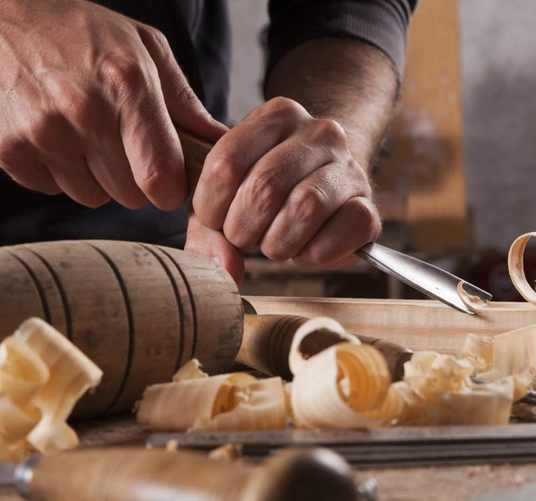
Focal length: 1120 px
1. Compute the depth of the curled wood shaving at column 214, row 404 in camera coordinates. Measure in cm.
50.6 cm
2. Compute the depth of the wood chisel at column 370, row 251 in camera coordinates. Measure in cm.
67.0 cm
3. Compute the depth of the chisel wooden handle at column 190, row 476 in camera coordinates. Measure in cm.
39.1 cm
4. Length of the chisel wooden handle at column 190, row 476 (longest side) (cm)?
11.1 cm
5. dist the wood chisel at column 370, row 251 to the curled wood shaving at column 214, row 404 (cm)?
19.8 cm
